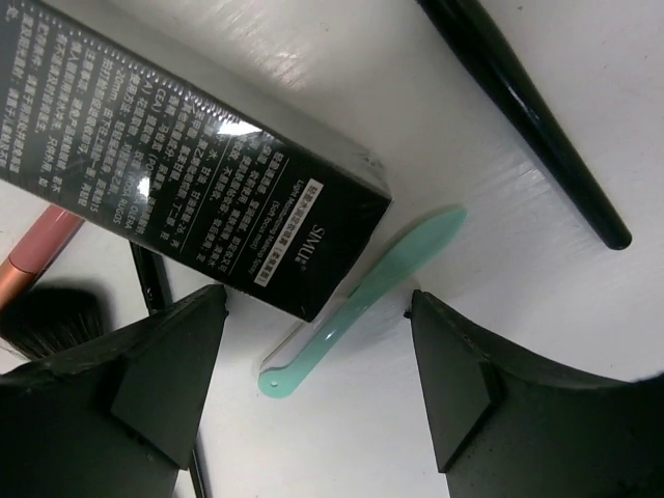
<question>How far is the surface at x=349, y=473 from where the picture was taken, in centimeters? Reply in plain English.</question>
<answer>The distance from the camera to the surface at x=349, y=473 is 19.4 cm.</answer>
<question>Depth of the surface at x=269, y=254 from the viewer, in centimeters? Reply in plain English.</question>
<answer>The z-distance from the camera to the surface at x=269, y=254 is 9.8 cm.</answer>
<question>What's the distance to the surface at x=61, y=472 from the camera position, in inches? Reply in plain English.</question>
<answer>The camera is separated from the surface at x=61, y=472 by 2.6 in.</answer>
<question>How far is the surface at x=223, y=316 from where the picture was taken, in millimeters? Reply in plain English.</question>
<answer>Looking through the camera, the surface at x=223, y=316 is about 151 mm away.</answer>
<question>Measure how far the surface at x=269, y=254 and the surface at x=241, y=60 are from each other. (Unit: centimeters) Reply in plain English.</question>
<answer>The direct distance between the surface at x=269, y=254 and the surface at x=241, y=60 works out to 5.9 cm.</answer>
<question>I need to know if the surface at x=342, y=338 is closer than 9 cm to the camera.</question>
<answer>nope</answer>
